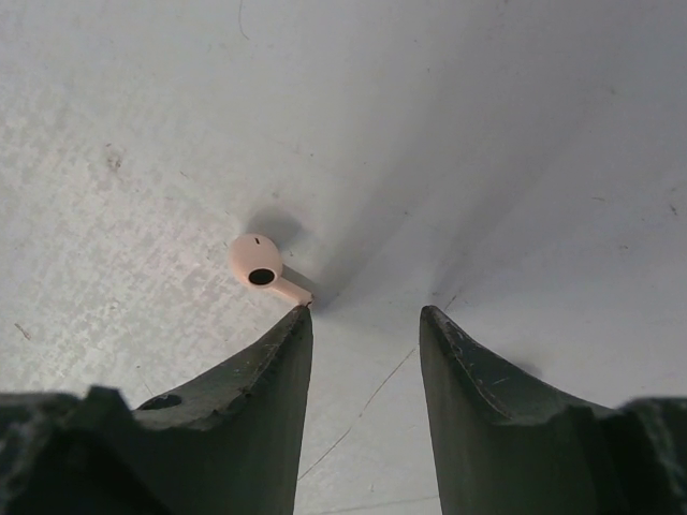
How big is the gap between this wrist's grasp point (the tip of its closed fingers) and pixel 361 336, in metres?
0.01

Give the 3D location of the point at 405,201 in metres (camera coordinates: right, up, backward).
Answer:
(0.018, 0.016, -0.135)

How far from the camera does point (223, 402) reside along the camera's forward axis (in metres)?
0.07

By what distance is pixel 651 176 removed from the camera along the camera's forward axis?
12.6 cm

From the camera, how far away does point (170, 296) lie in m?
0.16

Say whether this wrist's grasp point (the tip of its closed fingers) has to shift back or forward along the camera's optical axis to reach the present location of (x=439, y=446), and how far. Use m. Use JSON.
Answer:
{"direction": "back", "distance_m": 0.039}

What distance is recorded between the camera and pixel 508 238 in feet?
0.45

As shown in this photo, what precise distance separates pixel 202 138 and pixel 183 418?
3.44 inches

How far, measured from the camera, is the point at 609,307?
0.15m

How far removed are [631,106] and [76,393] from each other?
0.685 ft

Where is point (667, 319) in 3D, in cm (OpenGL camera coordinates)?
(10.8, -2.1, -14.8)

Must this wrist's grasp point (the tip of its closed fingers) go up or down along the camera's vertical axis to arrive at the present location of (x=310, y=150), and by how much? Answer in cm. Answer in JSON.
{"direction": "up", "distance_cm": 4.8}

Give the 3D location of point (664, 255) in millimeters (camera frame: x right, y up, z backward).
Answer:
(100, 0, -137)

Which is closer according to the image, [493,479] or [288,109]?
[493,479]

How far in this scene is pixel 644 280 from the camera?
0.14 metres

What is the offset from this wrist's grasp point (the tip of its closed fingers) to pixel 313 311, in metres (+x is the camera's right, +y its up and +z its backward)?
(-0.016, 0.000, -0.006)

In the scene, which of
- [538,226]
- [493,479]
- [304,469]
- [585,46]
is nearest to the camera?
[493,479]

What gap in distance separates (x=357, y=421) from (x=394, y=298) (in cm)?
5.8

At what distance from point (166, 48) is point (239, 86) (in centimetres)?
2.0

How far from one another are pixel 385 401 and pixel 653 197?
4.39 inches

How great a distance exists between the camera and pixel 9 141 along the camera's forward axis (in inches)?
5.26

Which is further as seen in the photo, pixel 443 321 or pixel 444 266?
pixel 444 266

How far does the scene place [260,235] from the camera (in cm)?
14.1

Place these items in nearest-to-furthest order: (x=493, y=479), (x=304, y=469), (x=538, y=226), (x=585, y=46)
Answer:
(x=493, y=479) < (x=585, y=46) < (x=538, y=226) < (x=304, y=469)

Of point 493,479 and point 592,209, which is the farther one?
point 592,209

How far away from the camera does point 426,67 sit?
0.385ft

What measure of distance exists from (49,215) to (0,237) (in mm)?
20
